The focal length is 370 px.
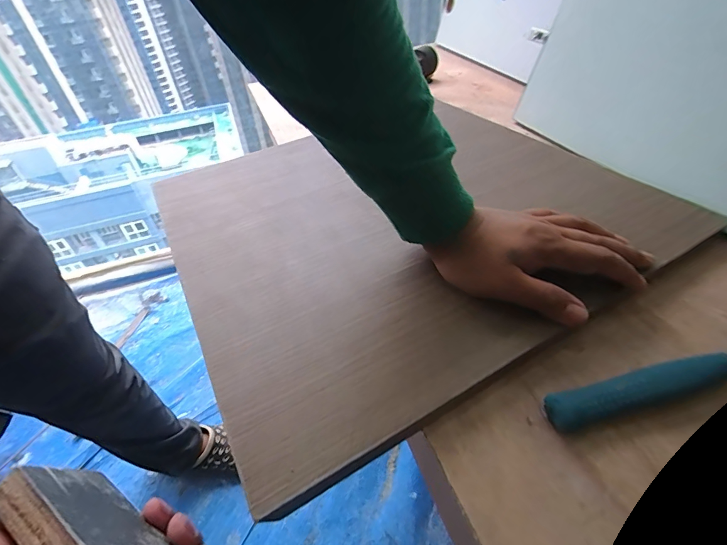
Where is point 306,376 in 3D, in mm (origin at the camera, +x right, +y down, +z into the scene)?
(-40, 72, 258)

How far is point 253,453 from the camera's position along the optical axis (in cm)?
22.3

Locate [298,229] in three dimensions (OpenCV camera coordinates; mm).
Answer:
(-71, -47, 391)

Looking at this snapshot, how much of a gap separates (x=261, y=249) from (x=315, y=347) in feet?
0.447

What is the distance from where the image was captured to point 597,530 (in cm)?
20.7

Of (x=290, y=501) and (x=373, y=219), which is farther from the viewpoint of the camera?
(x=373, y=219)

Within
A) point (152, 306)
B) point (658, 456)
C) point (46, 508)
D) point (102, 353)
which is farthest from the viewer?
point (152, 306)

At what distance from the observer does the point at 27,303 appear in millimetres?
409

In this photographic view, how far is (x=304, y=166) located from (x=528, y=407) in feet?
1.257

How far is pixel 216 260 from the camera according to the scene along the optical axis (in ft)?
1.154

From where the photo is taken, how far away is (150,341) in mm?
1078

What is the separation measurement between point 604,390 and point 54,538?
1.037ft

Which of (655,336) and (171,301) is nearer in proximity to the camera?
(655,336)

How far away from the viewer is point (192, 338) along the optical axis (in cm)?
108.2

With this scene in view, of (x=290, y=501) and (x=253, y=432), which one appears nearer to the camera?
(x=290, y=501)

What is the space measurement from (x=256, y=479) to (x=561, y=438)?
0.190 metres

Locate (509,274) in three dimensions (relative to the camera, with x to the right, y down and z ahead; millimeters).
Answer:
(107, 1, 276)

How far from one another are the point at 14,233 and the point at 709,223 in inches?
27.67

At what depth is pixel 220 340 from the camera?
284 millimetres

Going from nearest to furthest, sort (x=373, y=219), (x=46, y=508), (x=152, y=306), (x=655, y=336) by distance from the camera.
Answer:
1. (x=46, y=508)
2. (x=655, y=336)
3. (x=373, y=219)
4. (x=152, y=306)

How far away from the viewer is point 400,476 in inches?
31.05

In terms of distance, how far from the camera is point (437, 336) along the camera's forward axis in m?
0.282

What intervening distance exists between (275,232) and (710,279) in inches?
15.84
